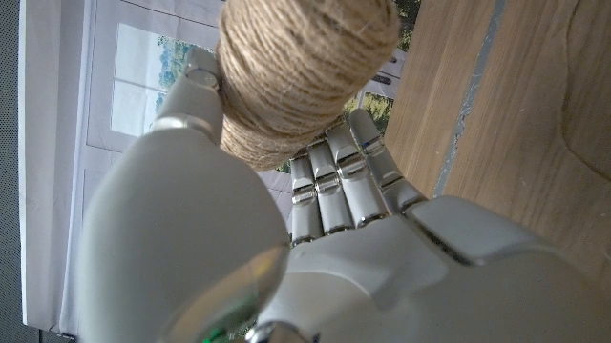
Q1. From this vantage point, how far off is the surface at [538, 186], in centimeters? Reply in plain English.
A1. Roughly 17.8 cm from the viewpoint.

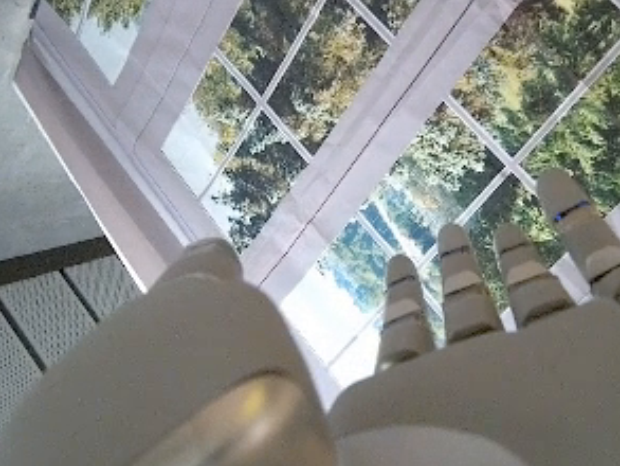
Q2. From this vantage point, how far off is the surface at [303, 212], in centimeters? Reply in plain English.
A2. Roughly 72.8 cm from the viewpoint.

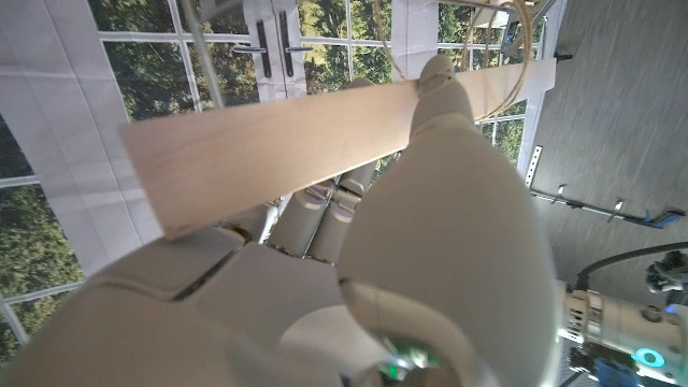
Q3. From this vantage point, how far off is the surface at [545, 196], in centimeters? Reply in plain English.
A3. Roughly 179.8 cm from the viewpoint.

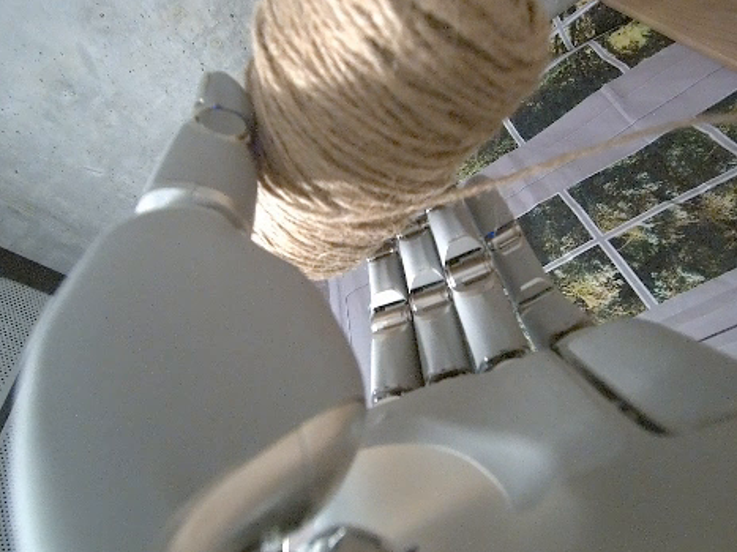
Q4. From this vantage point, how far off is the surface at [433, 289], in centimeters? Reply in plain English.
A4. Roughly 12.5 cm from the viewpoint.

